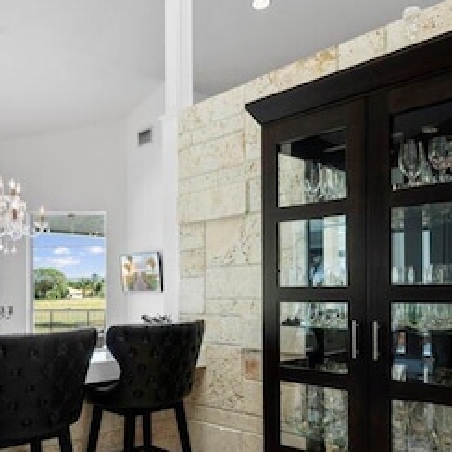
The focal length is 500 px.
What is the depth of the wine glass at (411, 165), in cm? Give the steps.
Edge pixels: (412, 138), (410, 187)
True size ~ 17.3 cm
Size in the image = sqrt((412 - 410)**2 + (187 - 138)**2) = 49 px
Depth = focal length * true size / size in the image = 500 * 17.3 / 49 = 176.5 cm
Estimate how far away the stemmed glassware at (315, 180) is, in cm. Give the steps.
Edge pixels: (315, 158), (315, 202)
True size ~ 18.2 cm
Size in the image = 202 - 158 = 44 px
Depth = focal length * true size / size in the image = 500 * 18.2 / 44 = 206.8 cm
